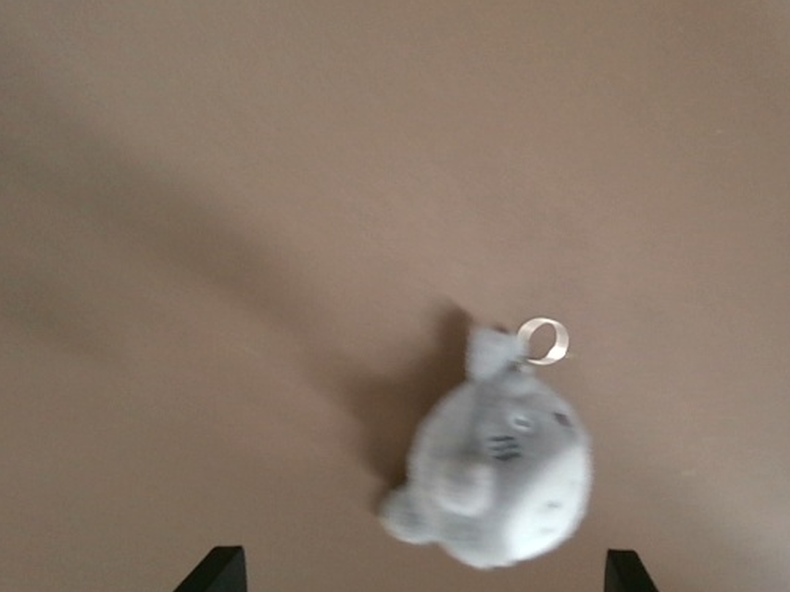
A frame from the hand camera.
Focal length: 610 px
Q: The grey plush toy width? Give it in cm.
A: 8.4
